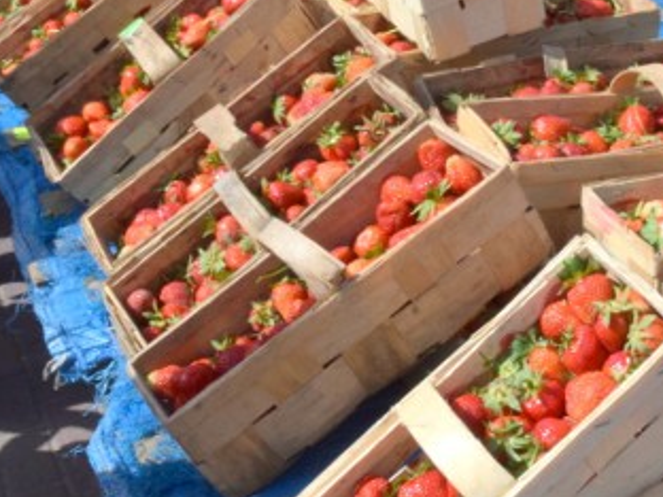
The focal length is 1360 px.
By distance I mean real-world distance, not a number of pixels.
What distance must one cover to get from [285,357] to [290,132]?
0.60m

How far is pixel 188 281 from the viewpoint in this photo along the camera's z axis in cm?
266

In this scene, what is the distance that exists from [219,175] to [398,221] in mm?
403

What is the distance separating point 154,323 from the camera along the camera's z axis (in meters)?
2.57

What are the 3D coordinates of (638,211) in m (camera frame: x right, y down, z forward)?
(0.52, -0.06, 2.25)

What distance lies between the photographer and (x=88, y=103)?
3.43 m

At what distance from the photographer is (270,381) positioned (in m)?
2.33

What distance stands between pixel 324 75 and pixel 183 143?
0.35 m

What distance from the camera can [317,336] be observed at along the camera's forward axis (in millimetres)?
2324

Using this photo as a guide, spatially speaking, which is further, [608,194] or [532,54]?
[532,54]

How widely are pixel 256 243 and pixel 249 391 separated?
32cm

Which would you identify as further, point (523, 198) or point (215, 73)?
point (215, 73)

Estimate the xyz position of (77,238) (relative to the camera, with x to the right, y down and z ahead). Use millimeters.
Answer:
(-614, -24, 3334)

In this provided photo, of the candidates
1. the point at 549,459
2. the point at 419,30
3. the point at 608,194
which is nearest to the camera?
the point at 549,459

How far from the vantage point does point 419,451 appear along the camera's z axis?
2.07m

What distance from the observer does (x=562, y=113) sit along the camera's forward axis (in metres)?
2.64

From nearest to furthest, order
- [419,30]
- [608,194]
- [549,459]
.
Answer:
[549,459]
[608,194]
[419,30]

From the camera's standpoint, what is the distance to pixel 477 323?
2.46 m

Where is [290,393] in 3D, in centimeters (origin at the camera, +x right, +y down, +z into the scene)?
(-7, 25, 236)

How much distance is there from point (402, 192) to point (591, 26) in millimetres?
800

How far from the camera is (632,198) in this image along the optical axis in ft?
7.51

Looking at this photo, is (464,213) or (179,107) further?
(179,107)

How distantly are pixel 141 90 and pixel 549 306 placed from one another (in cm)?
157
